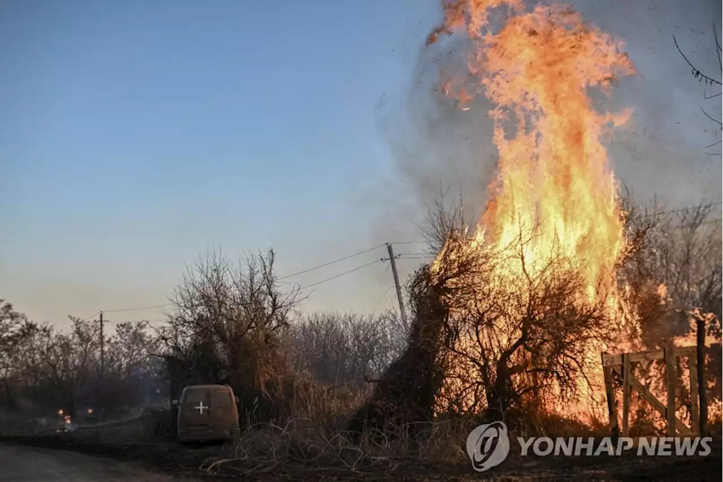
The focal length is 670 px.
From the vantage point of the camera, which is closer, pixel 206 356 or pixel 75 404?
pixel 206 356

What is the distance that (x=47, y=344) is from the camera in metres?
59.7

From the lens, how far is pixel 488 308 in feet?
57.7

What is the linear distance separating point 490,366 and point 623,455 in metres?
4.46

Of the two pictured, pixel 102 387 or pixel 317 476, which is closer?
pixel 317 476

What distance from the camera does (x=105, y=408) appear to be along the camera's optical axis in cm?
5575

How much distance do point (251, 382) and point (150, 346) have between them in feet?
110

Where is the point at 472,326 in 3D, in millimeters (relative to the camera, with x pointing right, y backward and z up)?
(2941, -17781, -2253)

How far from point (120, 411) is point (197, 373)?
33.3 metres

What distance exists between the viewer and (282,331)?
90.3 feet

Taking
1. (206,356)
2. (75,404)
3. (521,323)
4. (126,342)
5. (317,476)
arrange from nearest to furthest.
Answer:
1. (317,476)
2. (521,323)
3. (206,356)
4. (75,404)
5. (126,342)

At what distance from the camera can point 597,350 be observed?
56.3ft

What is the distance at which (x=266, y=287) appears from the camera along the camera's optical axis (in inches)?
1102

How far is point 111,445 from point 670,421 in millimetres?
18348

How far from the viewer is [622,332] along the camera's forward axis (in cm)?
1786

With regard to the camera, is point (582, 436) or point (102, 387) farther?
point (102, 387)

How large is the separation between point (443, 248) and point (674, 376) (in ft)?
22.7

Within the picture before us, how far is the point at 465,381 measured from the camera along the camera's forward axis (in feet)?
57.7

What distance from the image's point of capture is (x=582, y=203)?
730 inches

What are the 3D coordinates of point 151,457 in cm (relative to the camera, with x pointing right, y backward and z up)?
(-574, -1836, -591)

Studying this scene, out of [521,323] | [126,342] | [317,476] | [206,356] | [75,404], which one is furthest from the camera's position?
[126,342]

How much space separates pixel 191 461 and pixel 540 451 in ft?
27.9

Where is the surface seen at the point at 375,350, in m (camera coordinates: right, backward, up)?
(0.99, -48.09, -7.83)
